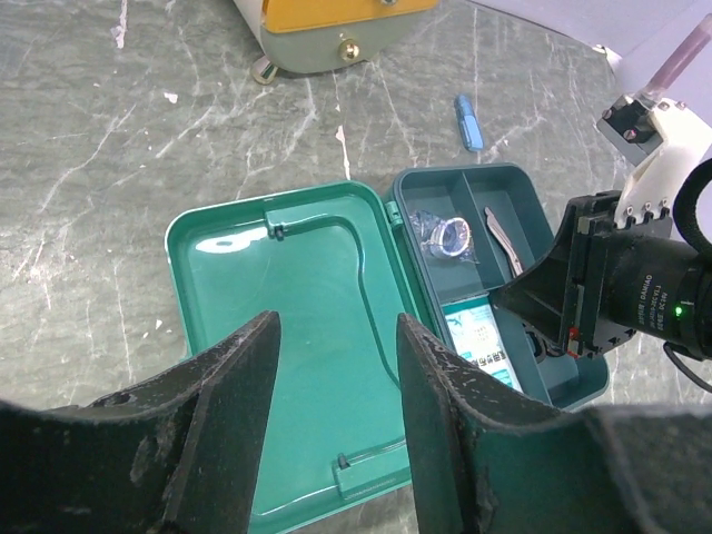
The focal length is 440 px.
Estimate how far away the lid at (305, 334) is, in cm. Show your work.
Actual span ≈ 21.8 cm
Edges: (260, 198), (360, 500)
Span in pixels = √((360 - 260)² + (500 - 198)²) = 318 px
Distance = focal length · actual span / span in pixels = 440 · 21.8 / 318 = 30.2 cm
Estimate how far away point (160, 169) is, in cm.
39.1
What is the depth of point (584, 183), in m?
0.67
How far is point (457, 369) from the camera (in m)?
0.09
